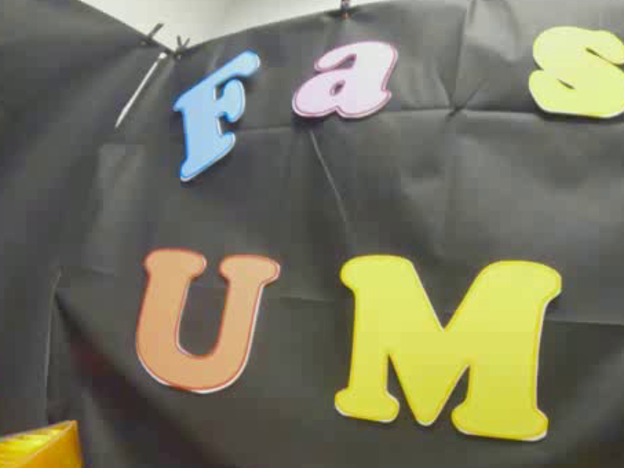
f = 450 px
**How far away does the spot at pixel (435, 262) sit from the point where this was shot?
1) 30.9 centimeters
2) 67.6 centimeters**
2)

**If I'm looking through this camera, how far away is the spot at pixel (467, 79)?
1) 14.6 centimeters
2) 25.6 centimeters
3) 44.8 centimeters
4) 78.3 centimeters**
4)

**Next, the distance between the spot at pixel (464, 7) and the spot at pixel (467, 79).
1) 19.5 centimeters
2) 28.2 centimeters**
2)

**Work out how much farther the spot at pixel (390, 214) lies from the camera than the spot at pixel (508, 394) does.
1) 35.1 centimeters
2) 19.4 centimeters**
2)

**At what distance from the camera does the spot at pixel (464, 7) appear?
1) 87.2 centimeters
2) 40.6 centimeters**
1)

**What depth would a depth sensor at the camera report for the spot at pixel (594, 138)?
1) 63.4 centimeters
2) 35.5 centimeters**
1)

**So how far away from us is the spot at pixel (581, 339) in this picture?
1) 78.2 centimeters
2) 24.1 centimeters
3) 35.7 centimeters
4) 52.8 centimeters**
4)

